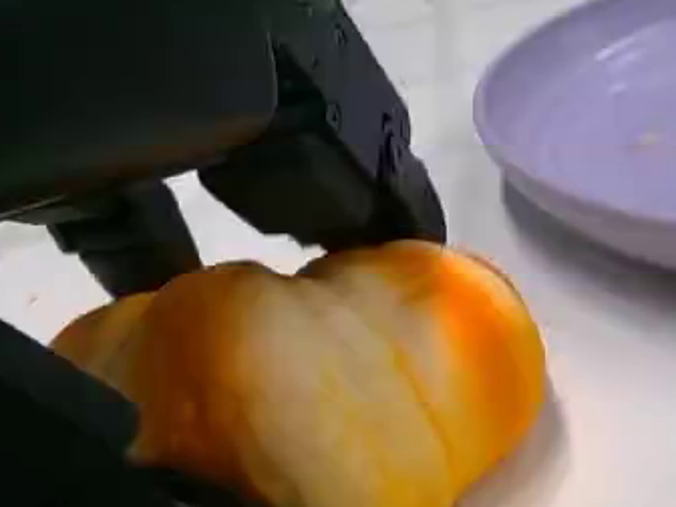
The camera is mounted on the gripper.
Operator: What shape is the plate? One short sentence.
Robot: The plate is round with a raised rim.
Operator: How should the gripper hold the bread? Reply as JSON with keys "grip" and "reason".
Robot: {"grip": "gentle", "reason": "bread is soft and can be crushed or torn"}
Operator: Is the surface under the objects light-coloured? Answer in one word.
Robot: Yes
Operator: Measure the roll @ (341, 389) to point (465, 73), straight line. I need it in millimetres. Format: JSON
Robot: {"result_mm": 253}
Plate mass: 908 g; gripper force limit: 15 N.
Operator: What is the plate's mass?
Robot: 908 g
